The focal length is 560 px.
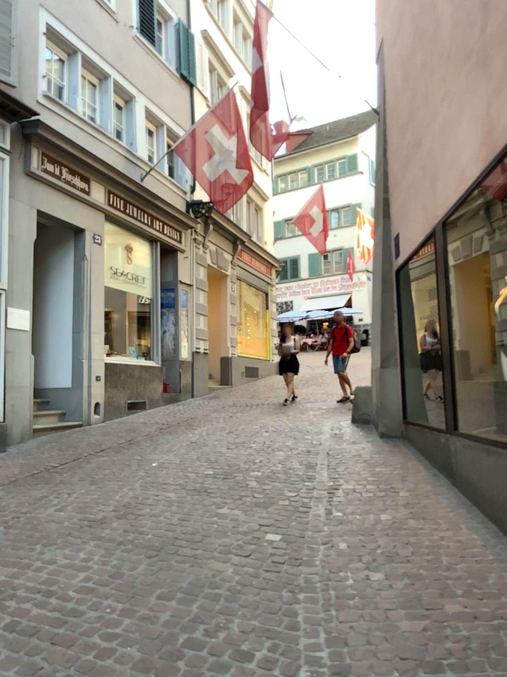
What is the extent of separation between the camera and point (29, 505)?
4.13 metres

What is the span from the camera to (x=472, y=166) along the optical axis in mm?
3977

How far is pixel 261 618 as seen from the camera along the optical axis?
8.52 feet

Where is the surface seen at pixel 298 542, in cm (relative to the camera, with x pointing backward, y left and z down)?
(-351, -29, 132)

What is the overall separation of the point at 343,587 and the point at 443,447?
2.29 m

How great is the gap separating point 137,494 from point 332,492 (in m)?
1.57

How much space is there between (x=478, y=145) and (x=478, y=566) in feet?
9.04

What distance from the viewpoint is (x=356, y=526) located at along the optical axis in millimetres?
3758

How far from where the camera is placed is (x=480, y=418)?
4371mm

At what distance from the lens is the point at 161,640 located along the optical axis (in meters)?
2.41

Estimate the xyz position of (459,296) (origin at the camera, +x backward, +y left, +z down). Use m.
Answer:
(-4.71, -1.74, -0.29)

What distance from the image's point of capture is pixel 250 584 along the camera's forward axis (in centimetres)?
293

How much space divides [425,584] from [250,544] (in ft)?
3.48

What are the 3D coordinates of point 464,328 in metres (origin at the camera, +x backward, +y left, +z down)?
(-4.70, -1.78, -0.03)

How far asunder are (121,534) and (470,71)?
3.92 metres

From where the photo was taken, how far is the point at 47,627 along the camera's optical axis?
2.46 metres

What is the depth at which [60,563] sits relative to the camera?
3.12 metres
